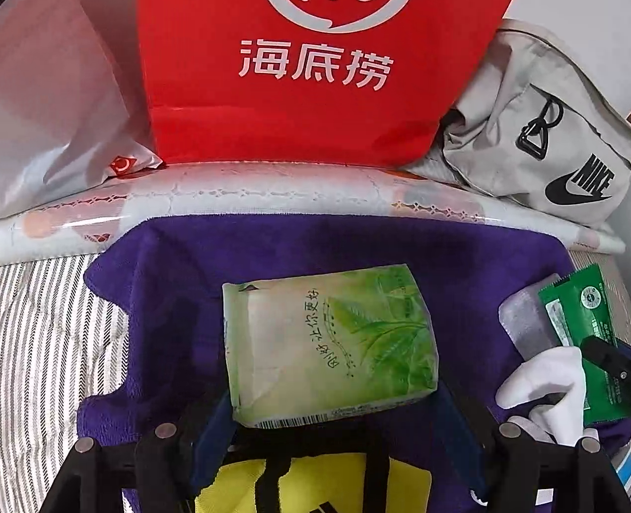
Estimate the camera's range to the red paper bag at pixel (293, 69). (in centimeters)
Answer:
16.7
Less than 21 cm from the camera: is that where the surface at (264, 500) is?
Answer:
Yes
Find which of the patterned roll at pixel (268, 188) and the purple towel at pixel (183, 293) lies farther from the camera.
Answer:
patterned roll
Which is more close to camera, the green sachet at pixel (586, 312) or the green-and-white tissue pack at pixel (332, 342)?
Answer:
green-and-white tissue pack
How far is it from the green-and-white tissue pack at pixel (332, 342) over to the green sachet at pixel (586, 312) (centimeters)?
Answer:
18.4
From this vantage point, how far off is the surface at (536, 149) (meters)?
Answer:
0.211
